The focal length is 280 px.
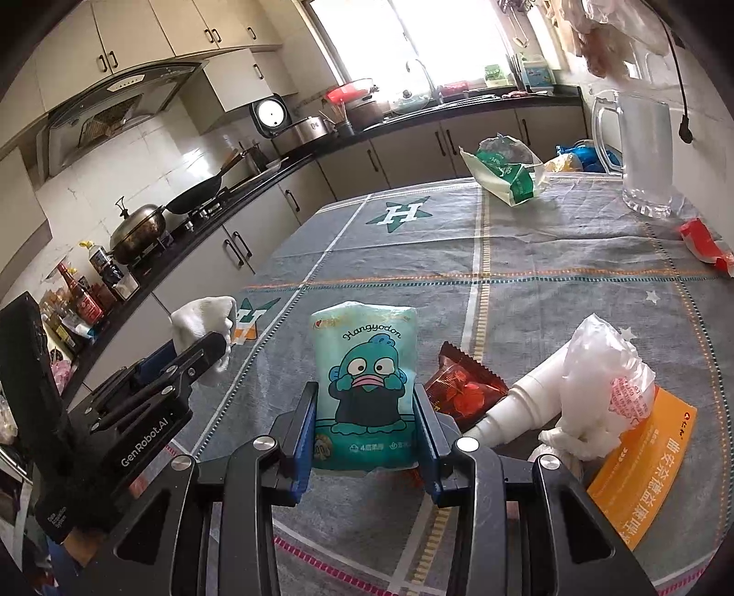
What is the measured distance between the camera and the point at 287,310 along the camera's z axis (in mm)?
318

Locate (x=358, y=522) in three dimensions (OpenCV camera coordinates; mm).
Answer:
(-2, 116, 127)

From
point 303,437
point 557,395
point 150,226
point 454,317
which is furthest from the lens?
point 150,226

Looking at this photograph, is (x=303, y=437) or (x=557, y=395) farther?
(x=557, y=395)

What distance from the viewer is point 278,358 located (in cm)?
26.0

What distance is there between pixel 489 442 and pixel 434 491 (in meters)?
0.074

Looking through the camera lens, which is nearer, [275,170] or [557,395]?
[557,395]

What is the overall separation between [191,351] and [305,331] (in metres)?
0.132

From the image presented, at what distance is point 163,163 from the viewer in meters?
1.109

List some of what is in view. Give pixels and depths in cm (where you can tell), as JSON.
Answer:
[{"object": "green tissue pack", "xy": [365, 385], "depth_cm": 10.6}, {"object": "orange paper", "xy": [642, 463]}, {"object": "white bottle", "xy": [519, 408], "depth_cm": 12.1}, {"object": "clear jug", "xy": [642, 156]}, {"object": "white plastic bag", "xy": [601, 381]}, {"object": "small red wrapper", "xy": [707, 245]}]

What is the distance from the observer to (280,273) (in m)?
0.396

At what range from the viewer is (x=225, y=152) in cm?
145.6

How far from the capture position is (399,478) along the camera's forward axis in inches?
5.54

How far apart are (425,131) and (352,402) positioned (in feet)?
4.572

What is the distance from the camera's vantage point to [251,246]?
110.8 centimetres

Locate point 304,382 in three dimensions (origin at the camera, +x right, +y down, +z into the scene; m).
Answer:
(-0.047, 0.054, 0.225)

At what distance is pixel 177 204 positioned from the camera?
1.030m

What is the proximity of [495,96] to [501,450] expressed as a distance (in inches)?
61.07
